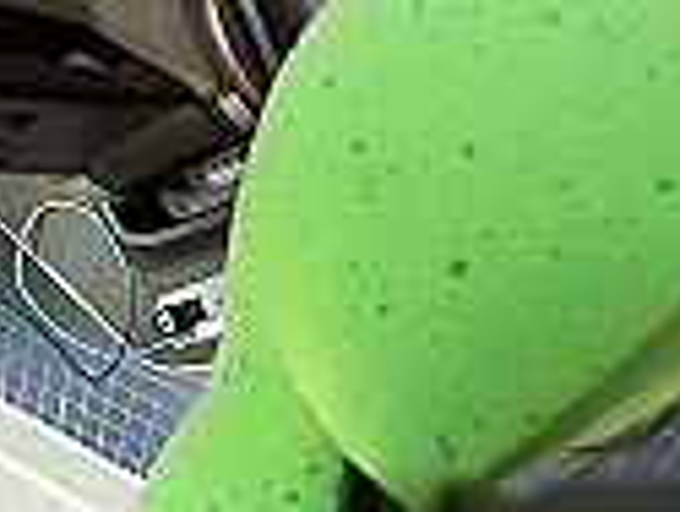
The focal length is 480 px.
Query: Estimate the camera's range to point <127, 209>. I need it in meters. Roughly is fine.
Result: Estimated at 0.46 meters.
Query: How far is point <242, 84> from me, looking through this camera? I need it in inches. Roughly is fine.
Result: About 13 inches.
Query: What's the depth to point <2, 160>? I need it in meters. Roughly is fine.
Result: Around 0.28 meters.
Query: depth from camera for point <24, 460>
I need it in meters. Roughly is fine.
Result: 1.00 meters from the camera.
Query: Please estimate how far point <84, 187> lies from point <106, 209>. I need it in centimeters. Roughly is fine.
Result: My estimate is 5 centimeters.
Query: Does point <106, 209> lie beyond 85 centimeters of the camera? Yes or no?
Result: no
